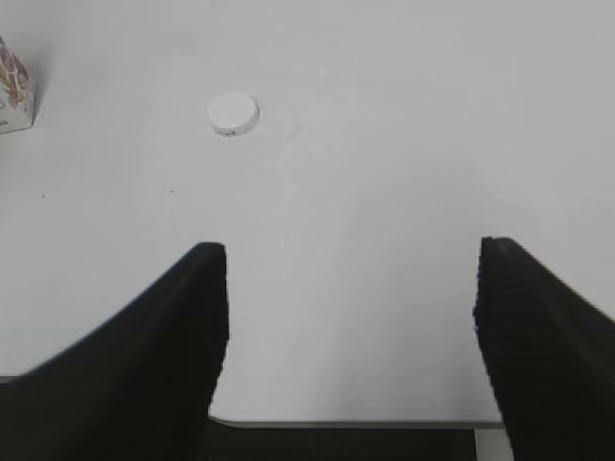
measured depth of the small carton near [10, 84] ... 41.6cm
sideways move to the small carton ... Left by 24.6cm
